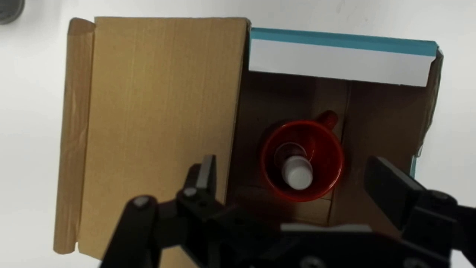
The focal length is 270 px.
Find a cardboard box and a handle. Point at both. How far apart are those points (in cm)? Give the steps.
Cardboard box: pixel (169, 103), depth ≈ 23.9 cm
Handle: pixel (328, 118), depth ≈ 35.3 cm
Gap in the image plane ≈ 17.6 cm
Depth gap = 35.3 - 23.9 = 11.4 cm
Straight-line distance = √(gap in the image plane² + depth gap²) = √(17.6² + 11.4²) = 21.0 cm
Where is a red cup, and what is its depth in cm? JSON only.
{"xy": [309, 133], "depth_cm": 33.9}
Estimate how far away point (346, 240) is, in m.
0.093
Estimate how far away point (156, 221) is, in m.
0.102
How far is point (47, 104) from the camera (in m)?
0.383
